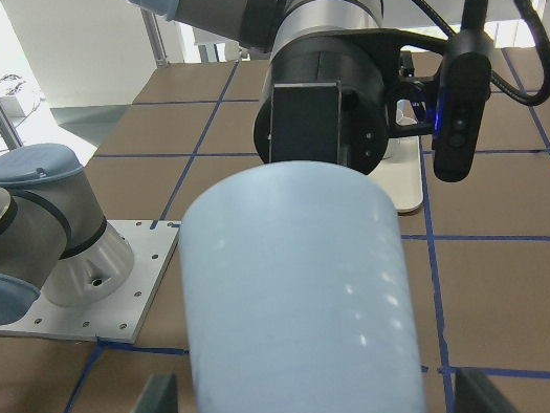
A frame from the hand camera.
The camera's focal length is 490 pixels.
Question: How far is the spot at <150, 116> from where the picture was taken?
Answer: About 1.222 m from the camera.

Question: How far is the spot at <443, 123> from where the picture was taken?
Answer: About 0.265 m from the camera.

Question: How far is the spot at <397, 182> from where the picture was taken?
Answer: About 0.897 m from the camera.

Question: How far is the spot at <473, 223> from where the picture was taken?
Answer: About 0.796 m from the camera.

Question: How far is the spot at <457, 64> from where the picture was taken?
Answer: About 0.246 m from the camera.

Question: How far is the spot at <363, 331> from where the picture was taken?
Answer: About 0.135 m from the camera.

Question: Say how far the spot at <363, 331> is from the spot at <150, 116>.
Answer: approx 1.166 m

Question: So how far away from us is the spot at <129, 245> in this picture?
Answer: Somewhere near 0.822 m.

